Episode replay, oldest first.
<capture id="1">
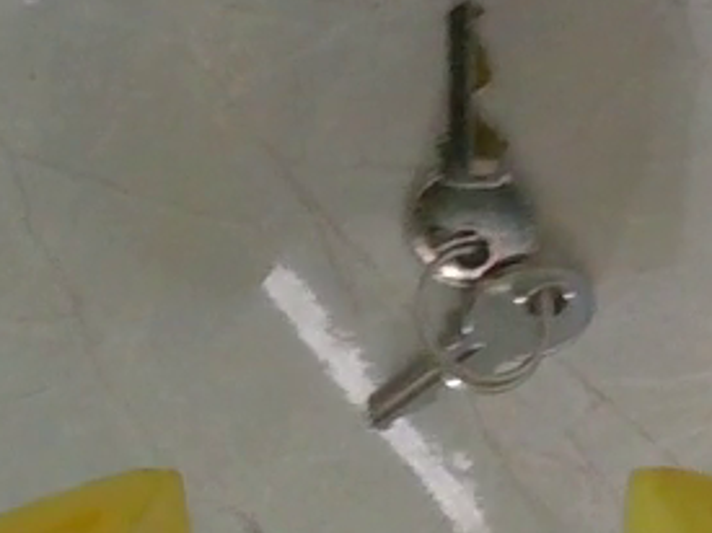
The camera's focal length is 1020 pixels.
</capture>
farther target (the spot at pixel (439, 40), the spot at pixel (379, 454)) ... the spot at pixel (379, 454)
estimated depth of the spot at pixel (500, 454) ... 5 in
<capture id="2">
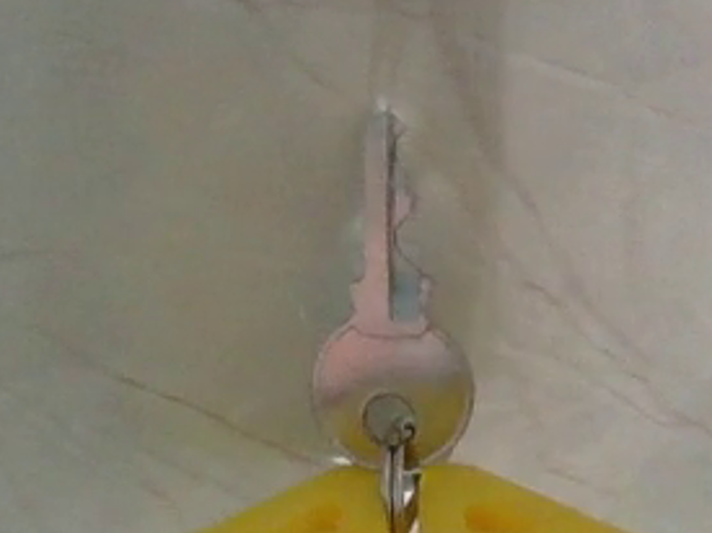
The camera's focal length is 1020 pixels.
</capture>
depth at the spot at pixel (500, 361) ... 4 in
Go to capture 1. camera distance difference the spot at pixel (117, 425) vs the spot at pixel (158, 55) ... 1 in
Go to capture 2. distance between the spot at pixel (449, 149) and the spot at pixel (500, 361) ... 1 in
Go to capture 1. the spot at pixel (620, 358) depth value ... 5 in
